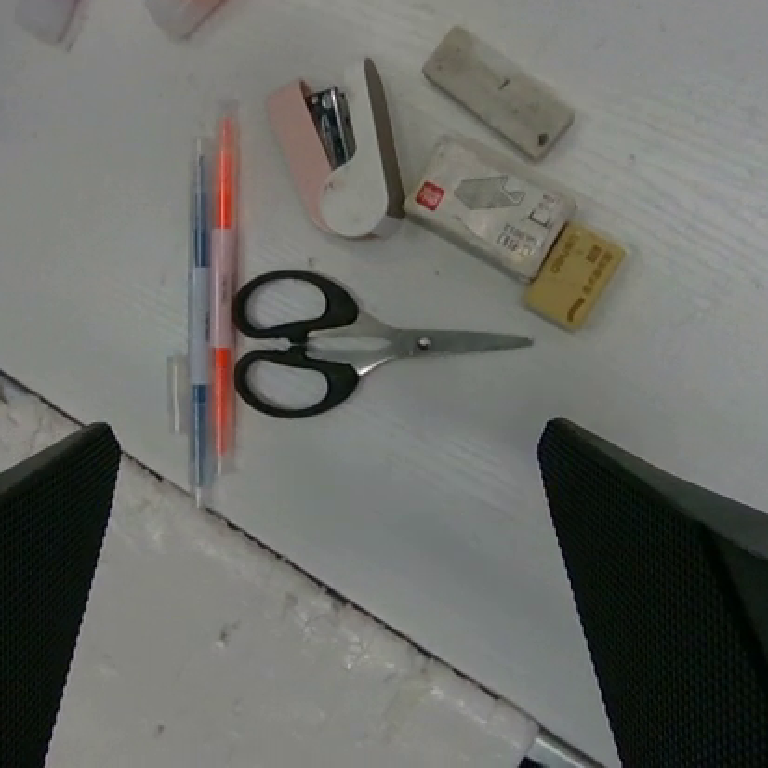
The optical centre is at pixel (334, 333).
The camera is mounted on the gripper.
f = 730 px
Operator: where is the stapler relative to the camera? answer as x, y, z in centimetres, using x right, y down, z forward.
Robot: (0.1, -6.2, 26.3)
Operator: What is the position of the eraser expressed in the camera frame? Axes: x right, y down, z forward. Answer in centimetres.
Robot: (5.7, -8.4, 25.5)
Operator: The camera defines the axes x right, y down, z forward. What's the position of the scissors relative to it in centimetres?
Robot: (0.2, 0.4, 28.8)
